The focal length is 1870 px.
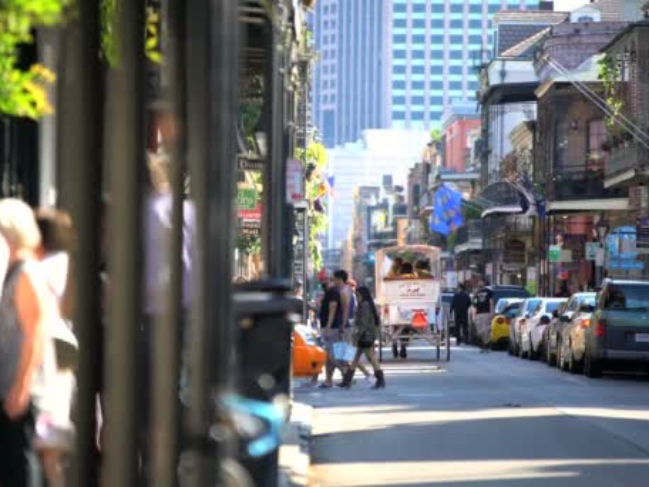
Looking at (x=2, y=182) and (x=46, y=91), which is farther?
(x=2, y=182)

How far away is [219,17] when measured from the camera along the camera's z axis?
4.16 metres

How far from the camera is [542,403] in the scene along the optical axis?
22407mm

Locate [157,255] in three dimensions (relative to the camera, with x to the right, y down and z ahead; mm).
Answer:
(-395, 29, 4422)

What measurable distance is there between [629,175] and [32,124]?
50.4 metres

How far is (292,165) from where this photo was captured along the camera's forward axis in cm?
2225

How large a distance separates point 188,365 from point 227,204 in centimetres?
40

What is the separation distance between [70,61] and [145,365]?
2.71 feet

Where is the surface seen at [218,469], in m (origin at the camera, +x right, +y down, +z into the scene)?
(-0.25, 0.52, 4.35)

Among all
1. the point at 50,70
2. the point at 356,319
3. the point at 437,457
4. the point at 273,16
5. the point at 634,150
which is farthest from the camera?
the point at 634,150

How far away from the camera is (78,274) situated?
409cm

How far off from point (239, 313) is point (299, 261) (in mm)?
33797

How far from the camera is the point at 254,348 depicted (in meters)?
7.06

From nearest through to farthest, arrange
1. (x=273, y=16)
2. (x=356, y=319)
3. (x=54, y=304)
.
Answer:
(x=54, y=304), (x=273, y=16), (x=356, y=319)

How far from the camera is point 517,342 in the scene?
44.0 meters

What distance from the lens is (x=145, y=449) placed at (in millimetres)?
4414

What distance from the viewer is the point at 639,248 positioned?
148 ft

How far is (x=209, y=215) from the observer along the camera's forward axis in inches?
164

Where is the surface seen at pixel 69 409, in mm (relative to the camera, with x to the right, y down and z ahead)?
(-596, 387, 4363)

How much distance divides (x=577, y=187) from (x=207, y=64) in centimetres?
6748

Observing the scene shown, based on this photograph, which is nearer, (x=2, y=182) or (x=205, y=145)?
(x=205, y=145)

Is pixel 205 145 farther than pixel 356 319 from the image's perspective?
No

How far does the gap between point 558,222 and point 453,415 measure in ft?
191
